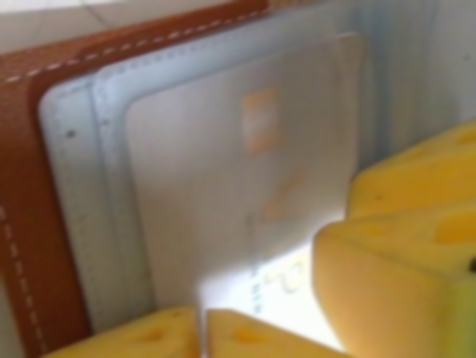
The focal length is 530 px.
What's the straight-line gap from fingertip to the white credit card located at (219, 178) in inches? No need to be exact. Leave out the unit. 1
